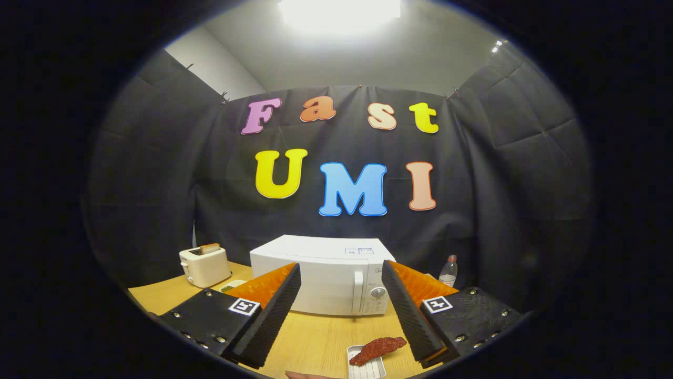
Tell me how much more distant the point at <478, 158> is than the microwave at <326, 281>. Around 30.2 cm
Find the depth of the toaster at <205, 266>. Around 45.8 cm
Depth check: which is nearer the camera, the point at <417, 154> or the point at <237, 300>? The point at <237, 300>
